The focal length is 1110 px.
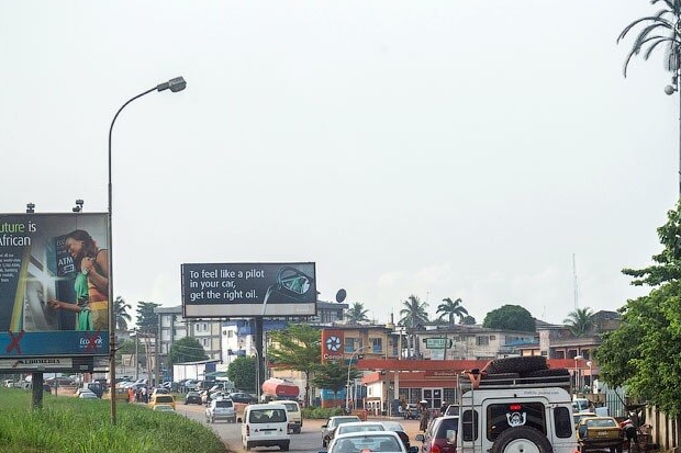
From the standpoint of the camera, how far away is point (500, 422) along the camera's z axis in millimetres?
15173

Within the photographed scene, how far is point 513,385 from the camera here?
15.6 metres

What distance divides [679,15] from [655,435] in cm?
1611

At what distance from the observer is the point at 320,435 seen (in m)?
60.6

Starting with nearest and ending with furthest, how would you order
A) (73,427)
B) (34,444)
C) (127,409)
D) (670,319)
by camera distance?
(34,444) → (73,427) → (670,319) → (127,409)

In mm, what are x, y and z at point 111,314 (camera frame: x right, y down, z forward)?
(-6184, 2381, 30192)

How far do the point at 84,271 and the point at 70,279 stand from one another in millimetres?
530

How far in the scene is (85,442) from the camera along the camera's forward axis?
2080 centimetres

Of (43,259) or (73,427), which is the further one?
(43,259)

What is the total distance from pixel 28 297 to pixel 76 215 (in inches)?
129

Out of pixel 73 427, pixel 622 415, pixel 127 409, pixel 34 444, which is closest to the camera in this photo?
pixel 34 444

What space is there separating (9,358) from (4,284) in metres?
2.52

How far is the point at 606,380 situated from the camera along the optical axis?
130ft

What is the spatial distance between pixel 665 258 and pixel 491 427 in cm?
2586

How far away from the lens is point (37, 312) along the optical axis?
3833 centimetres

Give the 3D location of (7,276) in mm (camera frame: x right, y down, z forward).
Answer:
(-11325, 1728, 38190)

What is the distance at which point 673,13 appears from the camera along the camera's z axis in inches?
1664

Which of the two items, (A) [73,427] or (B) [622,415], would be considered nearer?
(A) [73,427]

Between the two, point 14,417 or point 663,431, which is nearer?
point 14,417

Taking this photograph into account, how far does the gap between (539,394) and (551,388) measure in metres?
0.19

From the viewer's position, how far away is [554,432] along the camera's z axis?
14855 mm

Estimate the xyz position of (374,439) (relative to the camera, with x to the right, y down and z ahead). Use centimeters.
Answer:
(68, 430, 2223)

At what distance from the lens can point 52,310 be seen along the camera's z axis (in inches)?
1509
